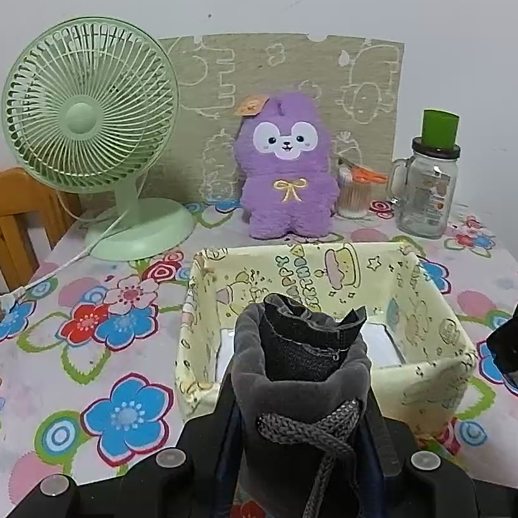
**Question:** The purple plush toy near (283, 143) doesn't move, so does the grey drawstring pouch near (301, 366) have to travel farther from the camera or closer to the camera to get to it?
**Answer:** farther

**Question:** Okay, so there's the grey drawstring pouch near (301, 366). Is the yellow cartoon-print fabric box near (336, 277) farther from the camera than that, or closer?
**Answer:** farther

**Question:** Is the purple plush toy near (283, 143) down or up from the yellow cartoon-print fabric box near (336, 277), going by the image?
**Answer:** up

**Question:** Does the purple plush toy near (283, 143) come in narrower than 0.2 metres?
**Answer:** yes

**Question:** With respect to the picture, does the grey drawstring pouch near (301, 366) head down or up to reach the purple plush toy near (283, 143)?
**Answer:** up

